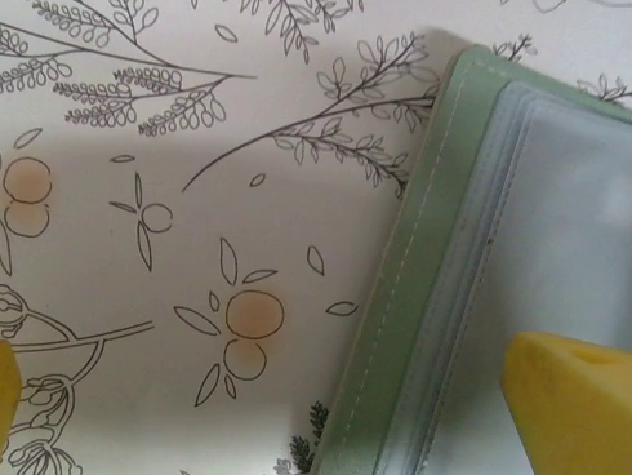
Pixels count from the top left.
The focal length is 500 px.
Relative to where the hand is now, is the green card holder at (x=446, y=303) left or right? -> Right
Please estimate how far the green card holder lies ahead of the gripper tips along its pointing axis. -> 1.3 cm
